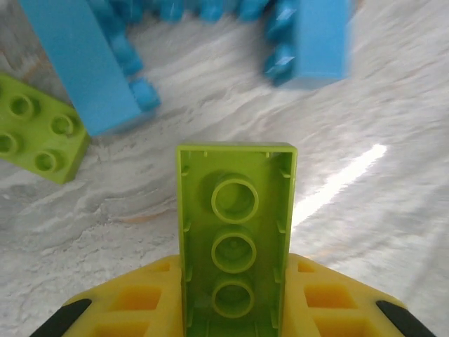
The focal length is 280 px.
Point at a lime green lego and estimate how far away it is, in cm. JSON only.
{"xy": [44, 138], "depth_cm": 11.0}
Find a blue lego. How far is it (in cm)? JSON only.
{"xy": [307, 31], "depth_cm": 9.4}
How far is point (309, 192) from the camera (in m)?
0.14
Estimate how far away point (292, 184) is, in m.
0.07
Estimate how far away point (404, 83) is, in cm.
13.2
